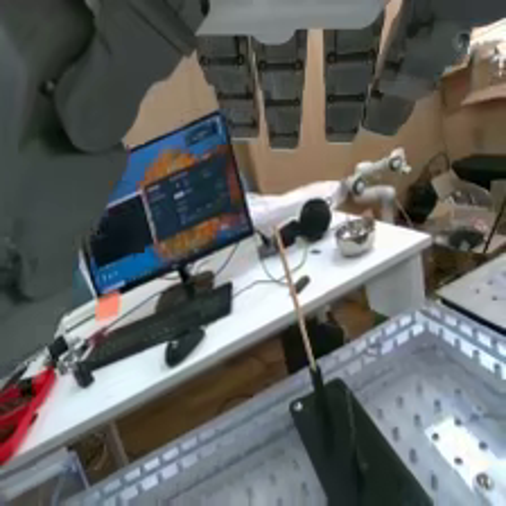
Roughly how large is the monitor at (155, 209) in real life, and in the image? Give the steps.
Real span ≈ 50.5 cm
Edges: (92, 238), (238, 172)
Apparent span = √((238 − 92)² + (238 − 172)²) = 160 px
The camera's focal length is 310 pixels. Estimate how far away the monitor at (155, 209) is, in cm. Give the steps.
Depth = focal length × real span ÷ apparent span = 310 × 50.5 ÷ 160 = 97.8 cm
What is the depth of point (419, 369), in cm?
35.1
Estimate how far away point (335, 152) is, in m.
2.692
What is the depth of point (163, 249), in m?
1.016
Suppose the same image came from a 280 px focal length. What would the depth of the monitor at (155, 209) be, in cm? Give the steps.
Depth = focal length × real span ÷ apparent span = 280 × 50.5 ÷ 160 = 88.4 cm
